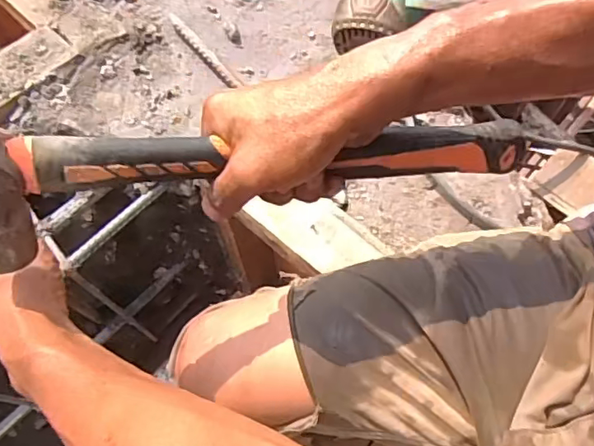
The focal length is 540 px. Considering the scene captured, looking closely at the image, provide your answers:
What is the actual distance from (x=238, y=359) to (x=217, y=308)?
0.227ft

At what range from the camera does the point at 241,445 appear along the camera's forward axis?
0.790 ft

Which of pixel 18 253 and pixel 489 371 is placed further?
pixel 489 371

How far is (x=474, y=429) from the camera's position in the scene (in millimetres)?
383

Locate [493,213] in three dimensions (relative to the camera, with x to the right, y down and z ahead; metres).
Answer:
(0.209, -0.009, 0.569)

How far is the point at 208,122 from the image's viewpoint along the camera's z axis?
335 mm

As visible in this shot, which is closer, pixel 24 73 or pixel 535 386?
pixel 535 386

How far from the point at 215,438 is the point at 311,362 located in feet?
0.572

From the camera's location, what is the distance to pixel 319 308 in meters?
0.420

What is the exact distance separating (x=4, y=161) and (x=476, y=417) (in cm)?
34.8

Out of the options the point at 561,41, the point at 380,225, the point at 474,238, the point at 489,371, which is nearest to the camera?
the point at 561,41

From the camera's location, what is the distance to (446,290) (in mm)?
404

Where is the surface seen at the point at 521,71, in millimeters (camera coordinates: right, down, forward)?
(121, -81, 289)

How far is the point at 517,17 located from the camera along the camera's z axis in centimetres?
27.9

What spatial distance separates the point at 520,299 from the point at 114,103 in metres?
0.476

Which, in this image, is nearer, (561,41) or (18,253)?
(561,41)

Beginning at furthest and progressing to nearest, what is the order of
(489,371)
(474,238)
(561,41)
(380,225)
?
1. (380,225)
2. (474,238)
3. (489,371)
4. (561,41)

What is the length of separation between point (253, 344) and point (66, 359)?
14.7 cm

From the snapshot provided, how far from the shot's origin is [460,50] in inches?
11.18

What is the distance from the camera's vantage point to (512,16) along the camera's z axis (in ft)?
0.917

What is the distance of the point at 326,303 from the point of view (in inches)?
16.58

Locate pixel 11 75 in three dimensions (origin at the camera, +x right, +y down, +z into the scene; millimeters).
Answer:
(-314, -161, 615)

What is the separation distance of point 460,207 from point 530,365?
22.1 centimetres
